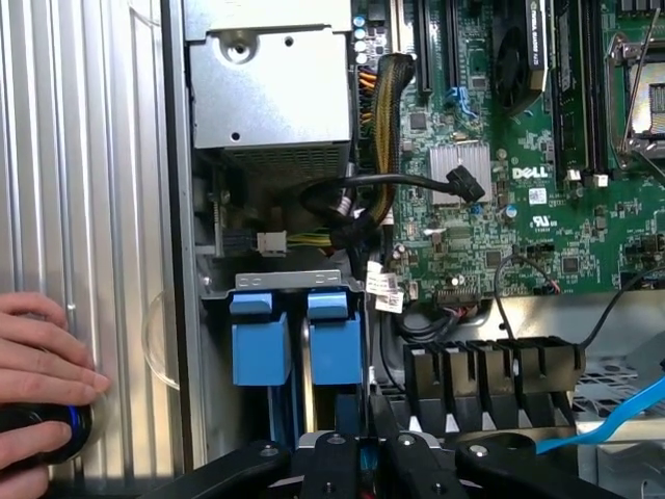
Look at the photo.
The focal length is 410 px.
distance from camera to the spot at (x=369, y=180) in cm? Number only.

22.1

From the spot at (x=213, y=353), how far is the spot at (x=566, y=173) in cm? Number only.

26.9

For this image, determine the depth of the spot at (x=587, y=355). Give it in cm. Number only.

31.7

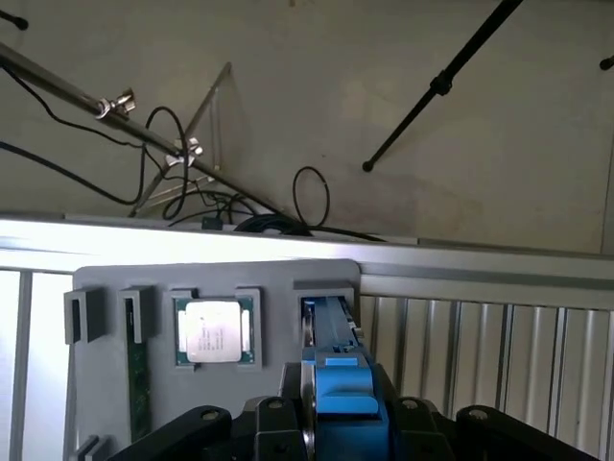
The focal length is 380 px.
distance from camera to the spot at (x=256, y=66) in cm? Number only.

108.7

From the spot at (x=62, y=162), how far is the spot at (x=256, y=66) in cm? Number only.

62.9

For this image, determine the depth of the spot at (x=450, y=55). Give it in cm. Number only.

109.8

